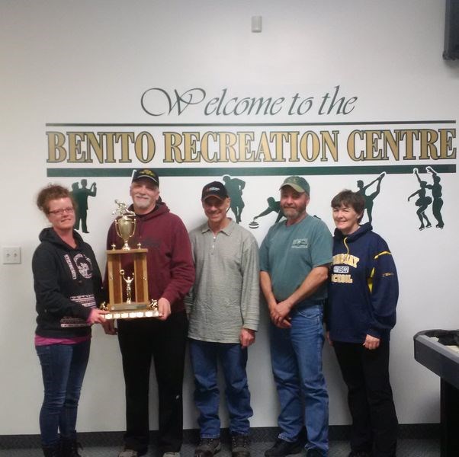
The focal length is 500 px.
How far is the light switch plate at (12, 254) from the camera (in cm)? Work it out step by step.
Opposite edges: (2, 255), (21, 255)
Real size: about 11.4 cm
Apparent size = 21 - 2 = 19 px
Distance = focal length * real size / apparent size = 500 * 11.4 / 19 = 300.0 cm
